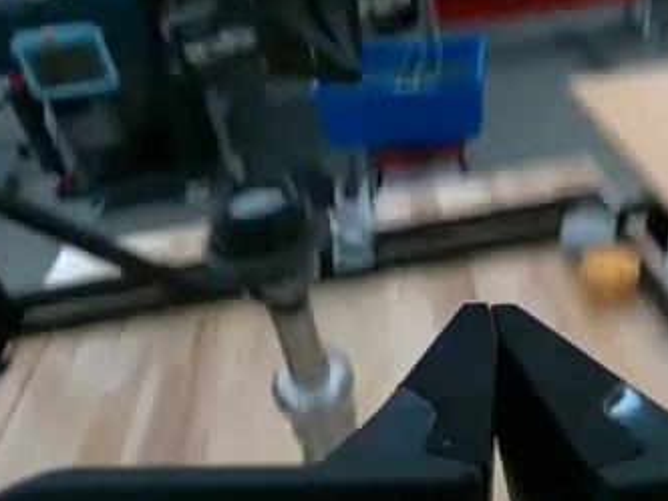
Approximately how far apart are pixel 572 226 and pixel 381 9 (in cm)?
37.2

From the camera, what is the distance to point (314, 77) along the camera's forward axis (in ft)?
1.495

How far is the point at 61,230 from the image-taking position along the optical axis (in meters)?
0.748

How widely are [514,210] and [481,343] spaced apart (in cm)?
76.8

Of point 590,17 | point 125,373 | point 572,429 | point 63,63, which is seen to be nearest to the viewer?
point 572,429

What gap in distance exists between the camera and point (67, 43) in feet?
7.938

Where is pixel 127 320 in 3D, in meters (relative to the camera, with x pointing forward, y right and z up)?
(0.819, -0.239, -0.082)

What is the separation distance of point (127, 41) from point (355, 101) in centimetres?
93.0

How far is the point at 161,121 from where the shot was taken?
2.741m

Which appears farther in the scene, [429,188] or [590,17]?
[590,17]

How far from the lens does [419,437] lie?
0.204 feet

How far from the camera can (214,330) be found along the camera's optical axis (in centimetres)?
76.9

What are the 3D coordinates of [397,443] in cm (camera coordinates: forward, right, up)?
(6.2, 0.6, -1.8)

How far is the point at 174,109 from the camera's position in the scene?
103.97 inches

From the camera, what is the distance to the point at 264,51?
471 millimetres

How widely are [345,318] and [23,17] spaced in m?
2.186

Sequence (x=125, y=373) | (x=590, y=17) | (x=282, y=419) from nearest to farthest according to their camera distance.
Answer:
1. (x=282, y=419)
2. (x=125, y=373)
3. (x=590, y=17)

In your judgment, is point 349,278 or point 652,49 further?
point 652,49

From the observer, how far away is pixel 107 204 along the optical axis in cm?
287.2

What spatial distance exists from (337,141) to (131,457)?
1675mm

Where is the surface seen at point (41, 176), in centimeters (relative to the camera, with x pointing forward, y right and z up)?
(314.8, -130.6, 34.3)

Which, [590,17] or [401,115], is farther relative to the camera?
[590,17]

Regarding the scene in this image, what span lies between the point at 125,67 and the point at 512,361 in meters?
2.671
